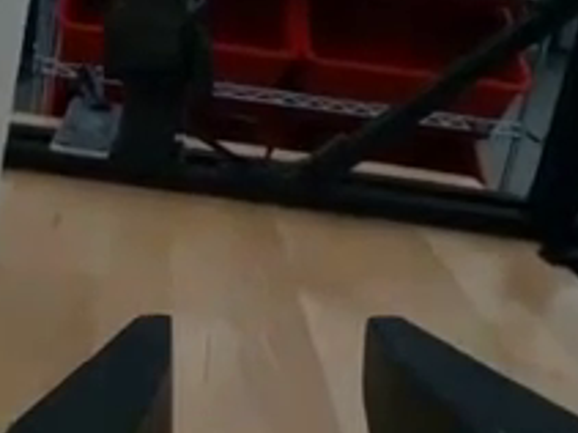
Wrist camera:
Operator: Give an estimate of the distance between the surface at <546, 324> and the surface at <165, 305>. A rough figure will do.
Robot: ~272 mm
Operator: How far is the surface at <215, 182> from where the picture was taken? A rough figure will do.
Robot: The depth is 765 mm.
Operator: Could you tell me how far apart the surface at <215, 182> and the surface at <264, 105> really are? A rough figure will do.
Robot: Just about 1479 mm.
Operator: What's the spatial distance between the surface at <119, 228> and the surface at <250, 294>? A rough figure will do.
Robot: Looks like 124 mm.
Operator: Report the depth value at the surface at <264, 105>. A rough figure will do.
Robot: About 2223 mm from the camera.
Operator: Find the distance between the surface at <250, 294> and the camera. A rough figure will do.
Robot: Approximately 591 mm.
